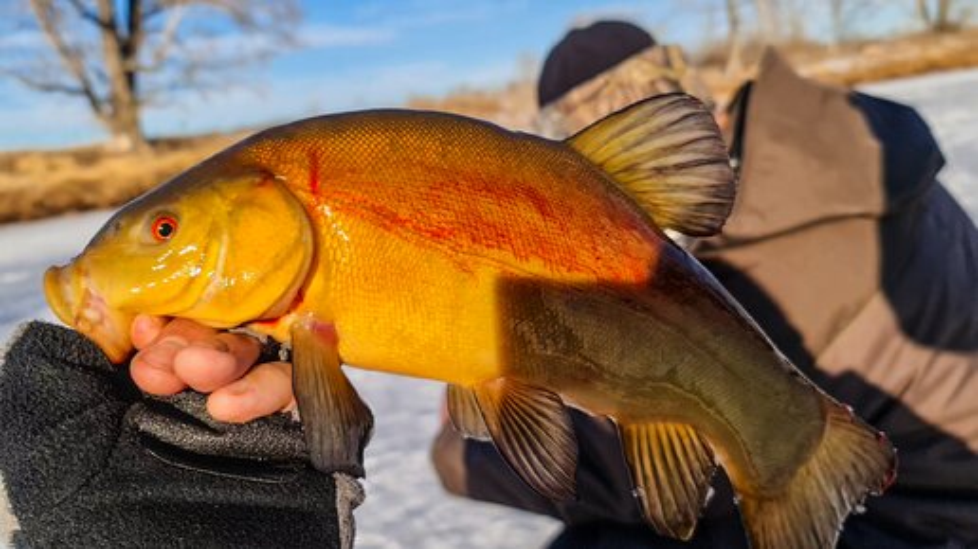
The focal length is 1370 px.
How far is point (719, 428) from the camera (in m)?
1.063
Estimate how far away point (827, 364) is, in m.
1.823
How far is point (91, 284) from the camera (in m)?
1.007
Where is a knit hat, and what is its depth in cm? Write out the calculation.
Position in the image: (588, 55)
Opposite edges: (537, 86), (637, 27)
Apparent size = sqrt((637 - 537)^2 + (86 - 27)^2) = 116 px
Actual size ≈ 20.0 cm
Depth = focal length * actual size / apparent size = 1370 * 20.0 / 116 = 236.2 cm
